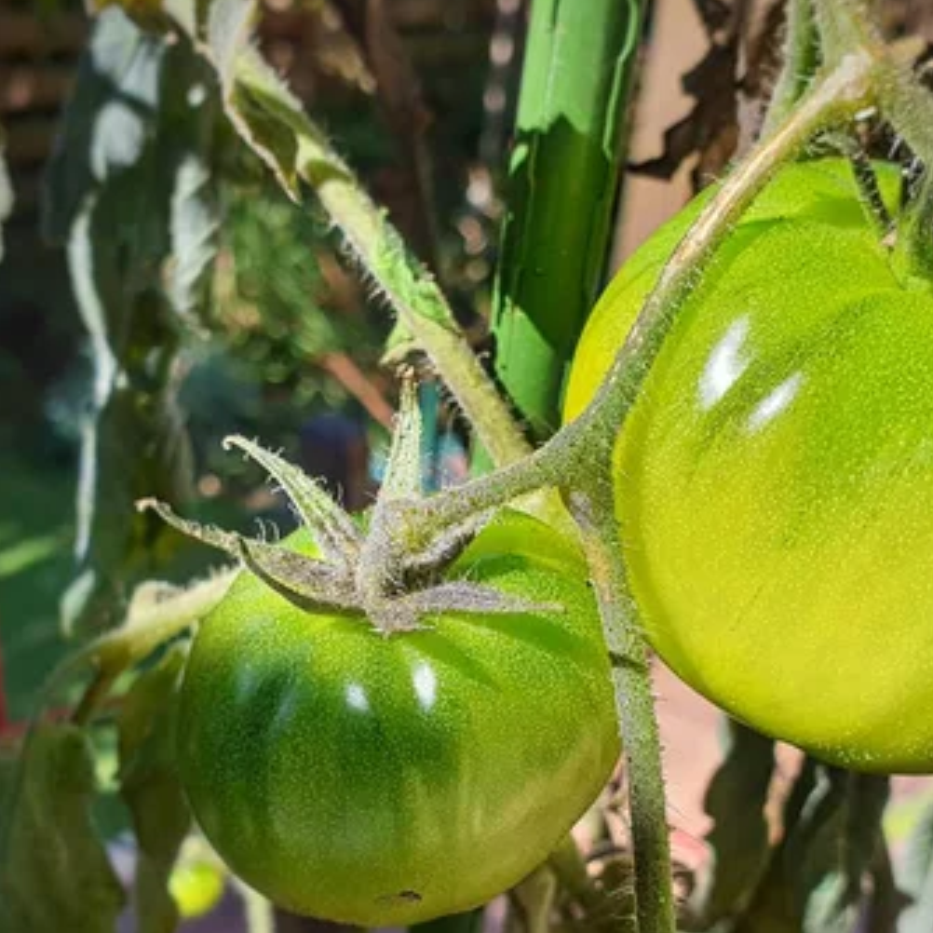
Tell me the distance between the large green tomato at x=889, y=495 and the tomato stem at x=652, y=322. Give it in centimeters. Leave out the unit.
3.3

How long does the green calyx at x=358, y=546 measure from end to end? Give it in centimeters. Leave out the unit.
4.9

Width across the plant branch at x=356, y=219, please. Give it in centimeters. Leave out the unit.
0.6

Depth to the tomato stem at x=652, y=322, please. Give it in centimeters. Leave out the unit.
25.8

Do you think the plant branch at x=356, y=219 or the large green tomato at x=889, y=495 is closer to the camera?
large green tomato

